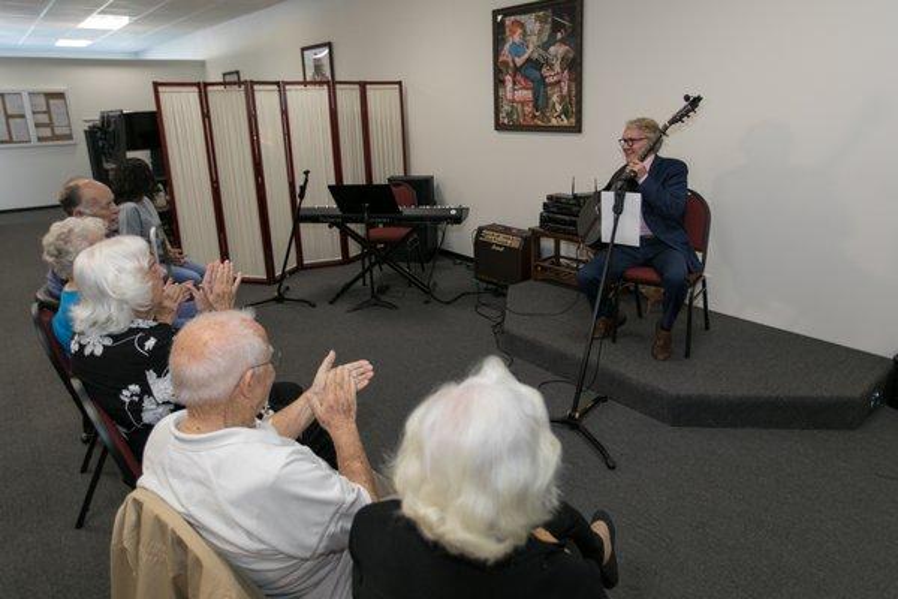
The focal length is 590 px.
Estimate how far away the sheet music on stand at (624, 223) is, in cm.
274.6
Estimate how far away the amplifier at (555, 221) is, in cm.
420.7
